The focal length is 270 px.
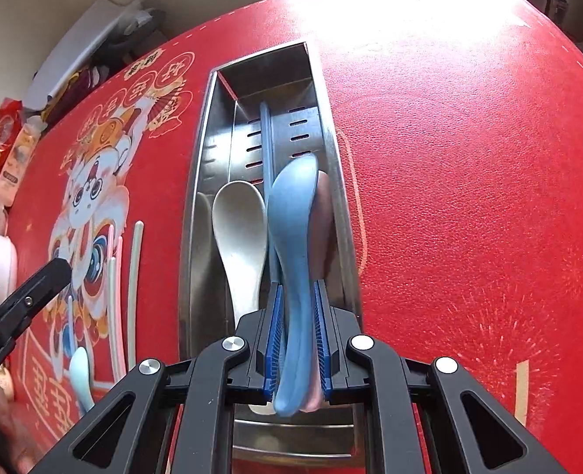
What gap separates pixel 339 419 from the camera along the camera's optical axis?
130mm

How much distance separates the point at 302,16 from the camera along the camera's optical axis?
0.268 m

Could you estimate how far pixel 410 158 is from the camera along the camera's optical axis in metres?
0.167

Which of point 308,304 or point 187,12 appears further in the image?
point 187,12

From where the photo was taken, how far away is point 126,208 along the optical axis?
241 mm

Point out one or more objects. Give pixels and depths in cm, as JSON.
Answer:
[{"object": "metal tray", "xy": [200, 181], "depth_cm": 16.7}, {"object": "white spoon", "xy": [240, 229], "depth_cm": 17.0}, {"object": "blue spoon", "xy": [295, 251], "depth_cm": 12.7}]

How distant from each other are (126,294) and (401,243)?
226 millimetres

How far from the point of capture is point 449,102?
0.558ft

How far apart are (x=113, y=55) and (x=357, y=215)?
1071mm

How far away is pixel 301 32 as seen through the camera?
253 millimetres

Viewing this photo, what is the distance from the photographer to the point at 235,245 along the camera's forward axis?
0.168 metres

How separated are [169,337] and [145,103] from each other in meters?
0.310

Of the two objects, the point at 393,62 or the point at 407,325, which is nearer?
the point at 407,325

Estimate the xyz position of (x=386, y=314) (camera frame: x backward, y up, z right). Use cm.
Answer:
(-14.3, -4.4, 5.4)

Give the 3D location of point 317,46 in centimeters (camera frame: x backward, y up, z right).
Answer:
(-23.5, 20.2, 2.7)

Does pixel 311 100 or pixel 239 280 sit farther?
pixel 311 100

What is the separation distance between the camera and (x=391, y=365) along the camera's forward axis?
0.223 feet

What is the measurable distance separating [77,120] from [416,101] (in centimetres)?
63.3
